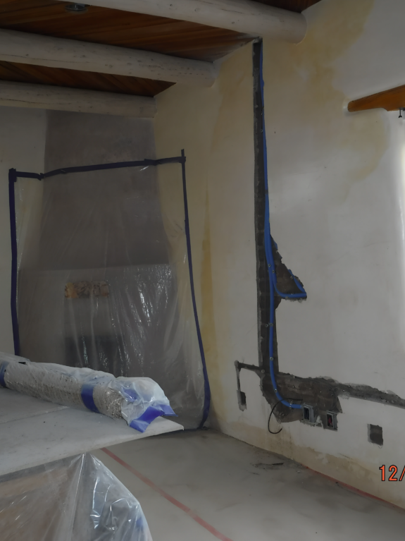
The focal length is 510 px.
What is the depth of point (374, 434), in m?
2.93
